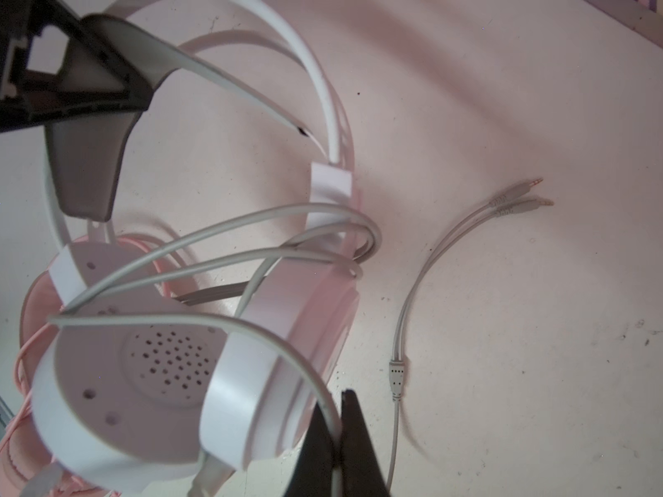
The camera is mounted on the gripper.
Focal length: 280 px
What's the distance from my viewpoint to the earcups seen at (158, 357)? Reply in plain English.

The earcups seen at (158, 357) sits about 13.9 centimetres away.

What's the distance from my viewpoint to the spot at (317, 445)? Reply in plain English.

The spot at (317, 445) sits about 6.8 centimetres away.

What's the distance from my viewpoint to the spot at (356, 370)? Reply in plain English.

The spot at (356, 370) sits about 26.8 centimetres away.

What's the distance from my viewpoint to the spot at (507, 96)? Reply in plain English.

The spot at (507, 96) sits about 24.5 centimetres away.

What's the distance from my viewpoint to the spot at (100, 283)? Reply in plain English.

The spot at (100, 283) sits about 14.4 centimetres away.

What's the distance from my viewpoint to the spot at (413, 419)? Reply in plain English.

The spot at (413, 419) sits about 25.6 centimetres away.

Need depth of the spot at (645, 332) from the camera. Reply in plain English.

Roughly 22.0 centimetres.

